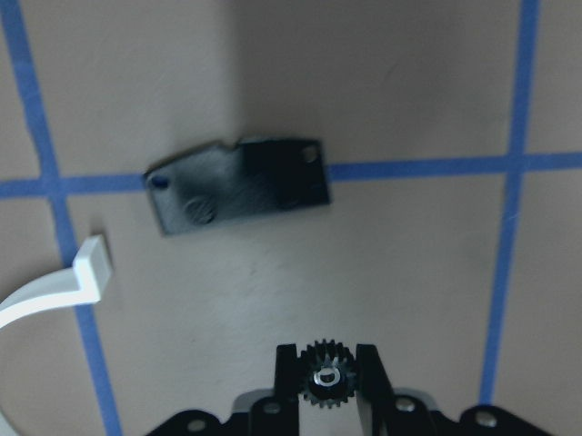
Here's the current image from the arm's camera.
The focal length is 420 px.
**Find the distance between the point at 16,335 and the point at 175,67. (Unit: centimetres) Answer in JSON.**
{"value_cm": 17.4}

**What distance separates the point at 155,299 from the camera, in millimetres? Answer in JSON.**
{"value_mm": 237}

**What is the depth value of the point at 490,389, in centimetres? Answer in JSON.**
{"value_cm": 28.4}

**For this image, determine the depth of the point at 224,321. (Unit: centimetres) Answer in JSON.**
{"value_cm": 24.6}

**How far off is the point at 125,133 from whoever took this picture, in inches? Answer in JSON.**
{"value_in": 8.1}

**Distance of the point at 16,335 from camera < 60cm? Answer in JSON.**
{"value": true}

